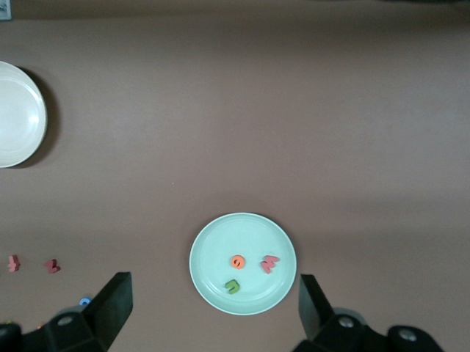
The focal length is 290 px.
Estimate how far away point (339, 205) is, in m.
0.527
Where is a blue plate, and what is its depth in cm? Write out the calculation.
Location: (245, 291)
Edges: (189, 264), (296, 264)
Size in the image = 296 − 189 = 107 px
Physical size ≈ 19.8 cm
Depth = focal length × physical size / size in the image = 290 × 19.8 / 107 = 53.7 cm
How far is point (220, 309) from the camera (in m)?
0.539
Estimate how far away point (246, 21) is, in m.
0.512
